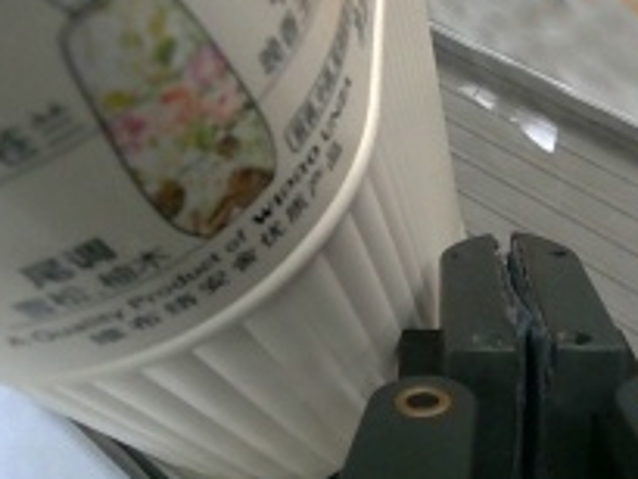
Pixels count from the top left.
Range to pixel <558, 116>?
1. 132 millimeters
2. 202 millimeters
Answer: 2. 202 millimeters
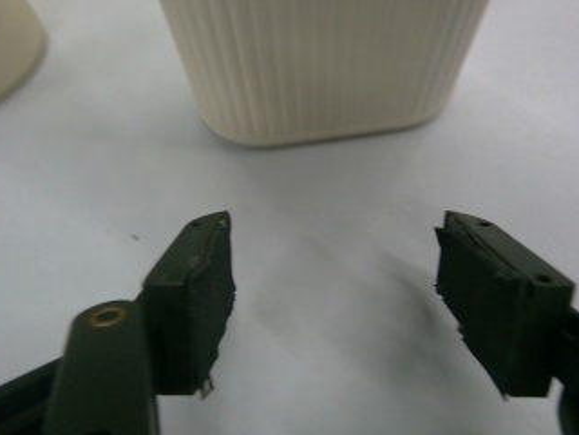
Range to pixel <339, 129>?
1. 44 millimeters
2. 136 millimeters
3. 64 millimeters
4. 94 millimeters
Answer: 2. 136 millimeters
